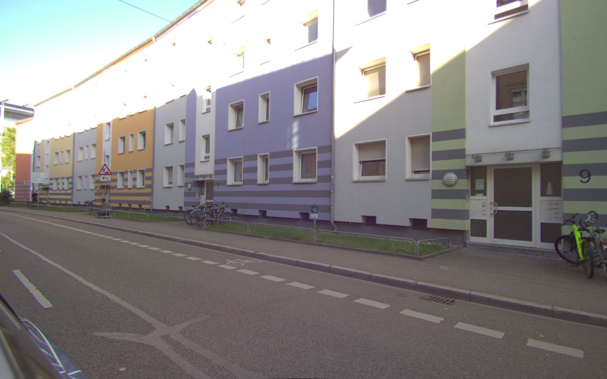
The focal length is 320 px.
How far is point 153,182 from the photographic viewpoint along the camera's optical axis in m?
21.8

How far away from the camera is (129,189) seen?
2432 cm

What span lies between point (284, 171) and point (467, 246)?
7.40 meters

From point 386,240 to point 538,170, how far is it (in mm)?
4273

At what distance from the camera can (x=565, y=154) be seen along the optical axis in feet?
24.2

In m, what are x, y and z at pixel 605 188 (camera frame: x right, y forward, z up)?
(6.73, 6.91, -0.01)

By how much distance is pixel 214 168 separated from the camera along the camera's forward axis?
16.9m

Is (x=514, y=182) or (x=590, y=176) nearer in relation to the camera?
(x=590, y=176)

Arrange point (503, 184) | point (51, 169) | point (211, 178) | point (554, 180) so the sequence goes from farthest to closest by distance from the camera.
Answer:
point (51, 169), point (211, 178), point (503, 184), point (554, 180)

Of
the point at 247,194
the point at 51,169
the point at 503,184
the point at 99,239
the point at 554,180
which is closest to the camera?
the point at 554,180

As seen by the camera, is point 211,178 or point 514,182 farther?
point 211,178

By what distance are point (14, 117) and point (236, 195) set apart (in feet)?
290

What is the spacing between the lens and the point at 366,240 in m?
9.36

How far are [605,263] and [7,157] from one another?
80064 millimetres

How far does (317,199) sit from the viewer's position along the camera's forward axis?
12141 millimetres

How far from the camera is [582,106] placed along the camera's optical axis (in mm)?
7194

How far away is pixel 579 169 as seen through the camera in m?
7.19

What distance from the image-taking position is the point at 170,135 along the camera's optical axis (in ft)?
69.4

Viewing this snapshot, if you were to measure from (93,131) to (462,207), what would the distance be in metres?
31.5

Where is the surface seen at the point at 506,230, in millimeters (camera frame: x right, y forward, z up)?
(5599, 8501, -1092)

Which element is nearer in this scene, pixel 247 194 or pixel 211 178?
pixel 247 194

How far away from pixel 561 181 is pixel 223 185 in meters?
13.4

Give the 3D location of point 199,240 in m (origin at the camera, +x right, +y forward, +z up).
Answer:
(-3.28, 10.44, -1.68)
